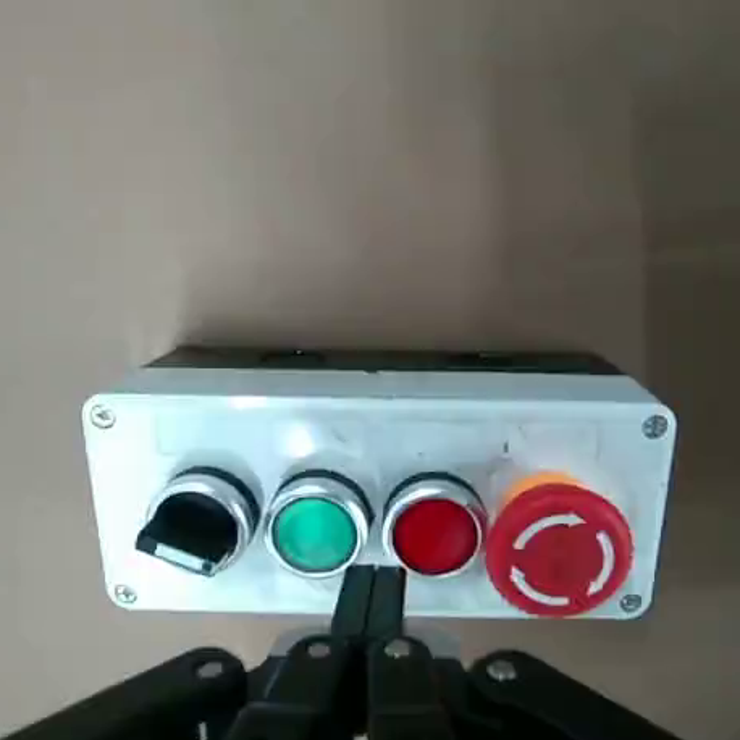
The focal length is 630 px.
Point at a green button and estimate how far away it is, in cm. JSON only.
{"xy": [314, 532], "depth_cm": 17.3}
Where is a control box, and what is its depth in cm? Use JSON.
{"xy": [252, 475], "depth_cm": 18.1}
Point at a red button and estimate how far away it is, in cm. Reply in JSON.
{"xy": [561, 550], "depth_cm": 16.3}
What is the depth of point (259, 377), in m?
0.196
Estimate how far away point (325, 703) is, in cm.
9.6
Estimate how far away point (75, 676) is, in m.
0.280
